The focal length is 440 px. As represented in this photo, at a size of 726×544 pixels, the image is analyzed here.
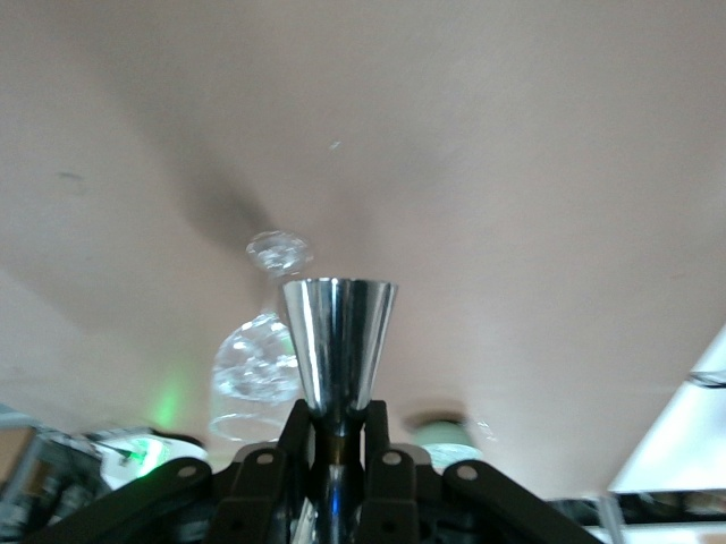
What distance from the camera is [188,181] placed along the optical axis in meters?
0.405

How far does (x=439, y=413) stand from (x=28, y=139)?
2.368ft

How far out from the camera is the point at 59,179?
40.3 cm

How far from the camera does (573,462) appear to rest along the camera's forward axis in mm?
1063

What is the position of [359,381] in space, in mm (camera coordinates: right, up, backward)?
(-2, -32, -136)

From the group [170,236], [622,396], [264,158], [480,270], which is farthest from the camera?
[622,396]

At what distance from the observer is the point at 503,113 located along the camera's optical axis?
35.2 centimetres

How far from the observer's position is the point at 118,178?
402 mm

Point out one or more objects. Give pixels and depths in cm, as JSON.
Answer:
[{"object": "steel jigger", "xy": [338, 346], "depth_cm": 13.3}]

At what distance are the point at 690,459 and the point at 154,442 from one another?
1215 mm

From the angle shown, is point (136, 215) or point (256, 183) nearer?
point (256, 183)

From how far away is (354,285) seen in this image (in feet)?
0.435

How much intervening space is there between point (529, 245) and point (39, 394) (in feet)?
2.735

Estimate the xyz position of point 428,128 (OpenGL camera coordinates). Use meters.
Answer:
(0.051, 0.123, -0.364)

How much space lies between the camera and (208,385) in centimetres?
73.5

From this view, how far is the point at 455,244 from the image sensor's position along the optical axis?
47.0 centimetres

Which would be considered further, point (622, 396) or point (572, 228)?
point (622, 396)

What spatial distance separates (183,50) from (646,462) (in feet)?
4.161
